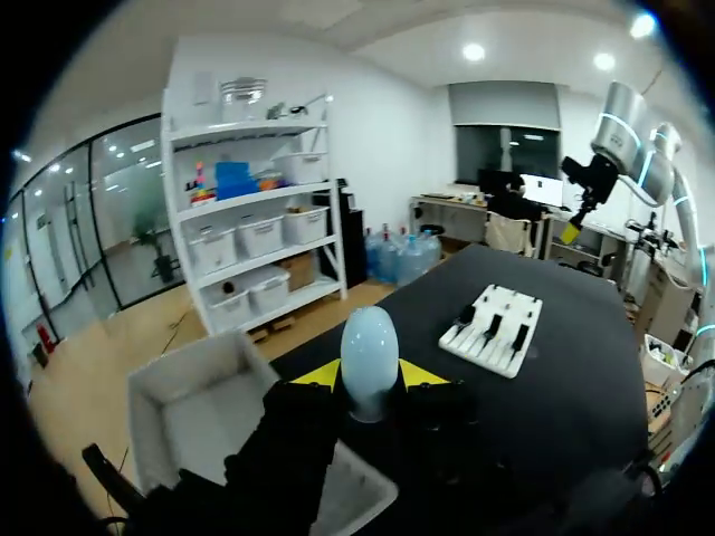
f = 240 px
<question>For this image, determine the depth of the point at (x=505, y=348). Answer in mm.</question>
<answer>362 millimeters.</answer>
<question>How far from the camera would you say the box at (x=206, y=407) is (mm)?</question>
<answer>260 millimeters.</answer>
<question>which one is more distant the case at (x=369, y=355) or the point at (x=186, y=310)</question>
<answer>The point at (x=186, y=310).</answer>
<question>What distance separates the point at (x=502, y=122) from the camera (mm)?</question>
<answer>2270 millimeters.</answer>
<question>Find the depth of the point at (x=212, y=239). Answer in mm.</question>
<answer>1170 millimeters.</answer>
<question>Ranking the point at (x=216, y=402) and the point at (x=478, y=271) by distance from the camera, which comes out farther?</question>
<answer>The point at (x=478, y=271).</answer>
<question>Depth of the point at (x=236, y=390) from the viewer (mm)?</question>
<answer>302 millimeters.</answer>
